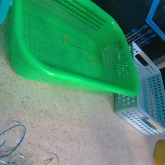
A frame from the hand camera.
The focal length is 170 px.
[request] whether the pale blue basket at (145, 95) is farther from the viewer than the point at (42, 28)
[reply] Yes.
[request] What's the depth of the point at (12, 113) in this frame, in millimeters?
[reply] 287 mm.
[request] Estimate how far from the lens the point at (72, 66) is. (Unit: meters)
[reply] 0.451 m.
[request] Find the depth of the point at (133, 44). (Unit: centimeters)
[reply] 64.5 cm.
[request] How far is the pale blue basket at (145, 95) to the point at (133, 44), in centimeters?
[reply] 21.8 cm.
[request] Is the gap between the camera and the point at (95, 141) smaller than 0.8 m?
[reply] Yes.
